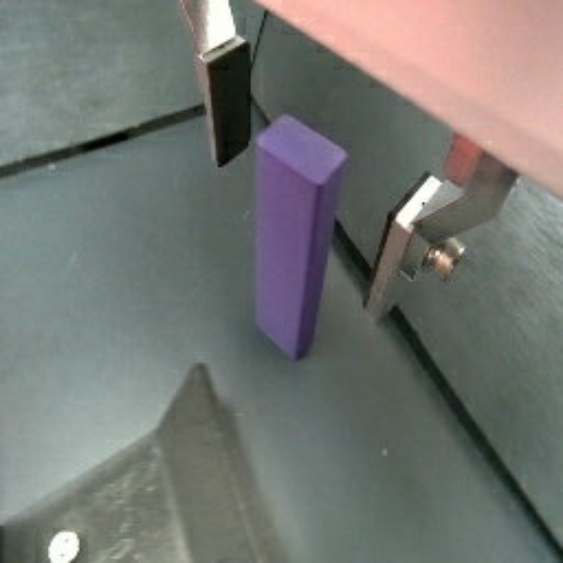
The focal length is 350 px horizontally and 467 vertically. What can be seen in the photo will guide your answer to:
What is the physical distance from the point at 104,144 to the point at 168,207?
0.088m

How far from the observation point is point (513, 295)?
0.177 metres

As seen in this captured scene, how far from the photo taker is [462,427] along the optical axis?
7.45 inches

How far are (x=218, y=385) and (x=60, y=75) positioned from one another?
23.2cm

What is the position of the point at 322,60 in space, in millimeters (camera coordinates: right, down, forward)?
(38, -133, 272)

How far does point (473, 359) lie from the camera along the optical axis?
0.184 metres

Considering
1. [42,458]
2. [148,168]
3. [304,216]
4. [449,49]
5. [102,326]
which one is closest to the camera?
[449,49]

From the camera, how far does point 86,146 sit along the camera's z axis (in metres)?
0.290

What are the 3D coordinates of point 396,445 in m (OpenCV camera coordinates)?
(0.065, 0.065, 0.183)

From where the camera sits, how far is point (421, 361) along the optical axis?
0.681 ft

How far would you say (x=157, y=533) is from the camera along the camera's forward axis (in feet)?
0.502

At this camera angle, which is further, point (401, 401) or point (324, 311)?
point (324, 311)

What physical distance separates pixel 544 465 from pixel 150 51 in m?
0.346

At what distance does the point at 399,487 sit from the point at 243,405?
8.7 centimetres

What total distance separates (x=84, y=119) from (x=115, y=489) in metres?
0.228

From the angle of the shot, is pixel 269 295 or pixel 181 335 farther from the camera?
pixel 181 335

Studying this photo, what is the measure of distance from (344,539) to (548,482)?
9.7 cm

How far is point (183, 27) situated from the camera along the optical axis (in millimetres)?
304

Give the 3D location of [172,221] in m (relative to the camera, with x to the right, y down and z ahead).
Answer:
(-0.076, -0.035, 0.255)

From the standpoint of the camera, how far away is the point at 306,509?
6.57 inches

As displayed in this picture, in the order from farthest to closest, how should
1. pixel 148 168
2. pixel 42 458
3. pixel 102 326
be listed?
pixel 148 168, pixel 102 326, pixel 42 458

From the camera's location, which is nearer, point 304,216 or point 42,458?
point 304,216

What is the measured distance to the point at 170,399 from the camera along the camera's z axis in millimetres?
190
